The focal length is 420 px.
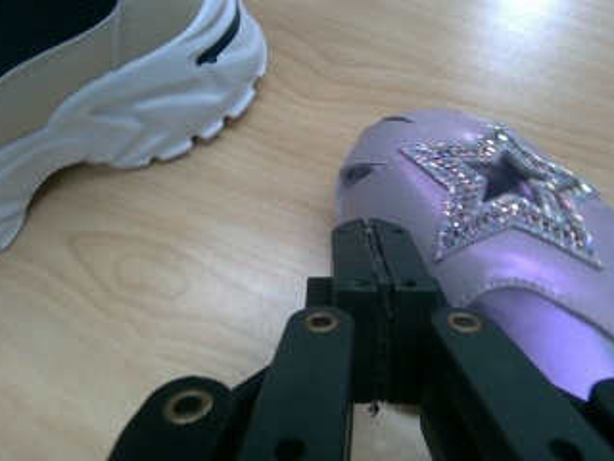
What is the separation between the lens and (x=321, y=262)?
0.14 metres

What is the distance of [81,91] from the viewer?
5.03 inches

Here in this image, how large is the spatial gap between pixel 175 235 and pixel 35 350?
53 millimetres

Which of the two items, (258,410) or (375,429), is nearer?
(258,410)

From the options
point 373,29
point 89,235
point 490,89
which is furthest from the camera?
point 373,29

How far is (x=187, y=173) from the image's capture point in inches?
6.27

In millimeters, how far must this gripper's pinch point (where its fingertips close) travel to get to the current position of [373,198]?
19

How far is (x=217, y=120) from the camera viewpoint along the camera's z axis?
0.16 metres

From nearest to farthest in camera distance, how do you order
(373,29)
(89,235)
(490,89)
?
(89,235), (490,89), (373,29)

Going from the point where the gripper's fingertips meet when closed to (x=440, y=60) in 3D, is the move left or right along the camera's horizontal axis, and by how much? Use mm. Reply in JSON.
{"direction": "right", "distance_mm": 47}

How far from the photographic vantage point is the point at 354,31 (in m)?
0.20

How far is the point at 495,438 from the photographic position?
0.05 metres

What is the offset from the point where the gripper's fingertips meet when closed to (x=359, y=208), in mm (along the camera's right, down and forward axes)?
(1, -13, 14)

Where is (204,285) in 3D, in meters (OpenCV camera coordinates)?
(-0.033, 0.018, 0.138)

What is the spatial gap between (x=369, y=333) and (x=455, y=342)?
0.02 m

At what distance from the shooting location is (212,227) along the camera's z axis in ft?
0.48

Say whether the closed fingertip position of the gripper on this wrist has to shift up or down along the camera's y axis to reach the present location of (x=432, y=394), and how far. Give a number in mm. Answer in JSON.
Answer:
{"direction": "down", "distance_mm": 23}

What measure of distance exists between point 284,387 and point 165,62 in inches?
4.67

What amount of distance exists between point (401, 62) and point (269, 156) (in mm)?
81

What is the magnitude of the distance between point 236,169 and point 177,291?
51 millimetres

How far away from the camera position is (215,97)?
155 mm

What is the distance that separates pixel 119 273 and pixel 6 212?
41 millimetres

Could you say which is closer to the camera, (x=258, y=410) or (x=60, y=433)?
(x=258, y=410)

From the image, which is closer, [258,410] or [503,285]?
[258,410]

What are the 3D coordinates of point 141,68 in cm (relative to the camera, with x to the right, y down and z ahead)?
(-5.2, -5.1, 13.4)

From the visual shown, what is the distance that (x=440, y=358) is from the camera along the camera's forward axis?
2.60 inches

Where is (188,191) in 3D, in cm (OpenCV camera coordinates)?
(-4.3, -1.4, 15.5)
